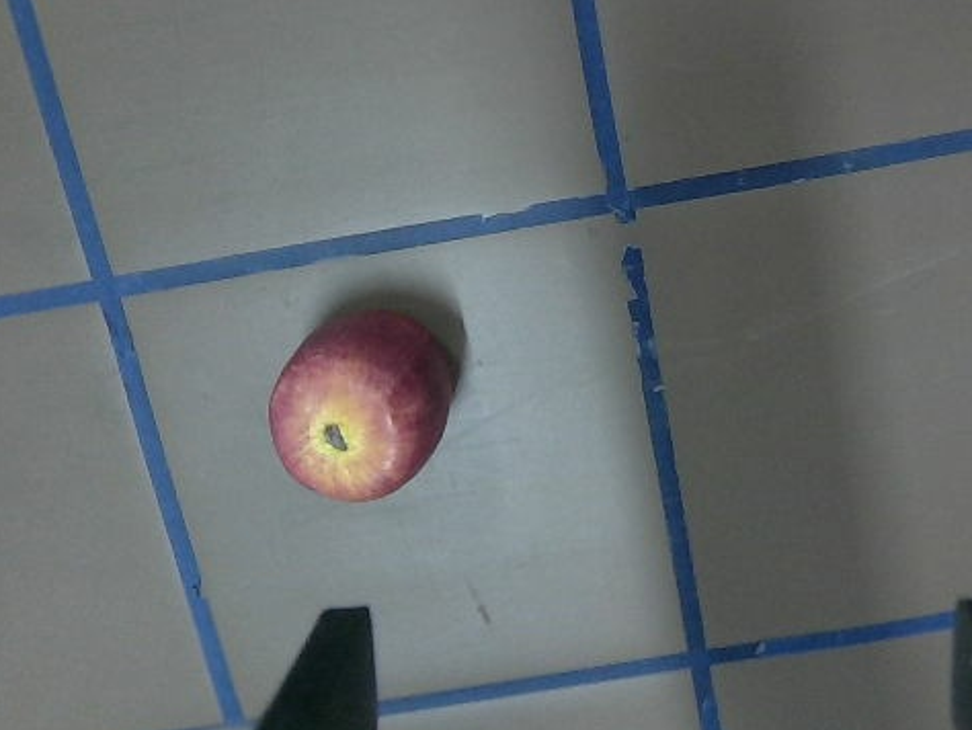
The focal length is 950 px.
From the jaws, how far left or right is the apple at [366, 388] (m)? Leave out the unit. Positive means right.
-0.102
Tell me the distance between the camera and the apple at [366, 388]. (Unit: m) Leave out the unit.
0.384
